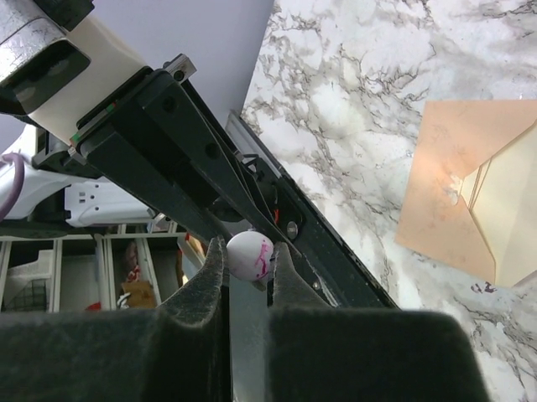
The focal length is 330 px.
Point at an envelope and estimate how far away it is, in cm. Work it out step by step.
Pixel: (468, 213)
Endpoints: (466, 101), (466, 271)
Size in the image = 271 - 101 = 170 px
True size: about 16.5 cm
Distance from the camera = focal length * true size / size in the image = 330 * 16.5 / 170 = 32.0 cm
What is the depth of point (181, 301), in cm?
8.0
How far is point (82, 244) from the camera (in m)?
2.555
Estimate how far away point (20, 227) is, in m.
0.420
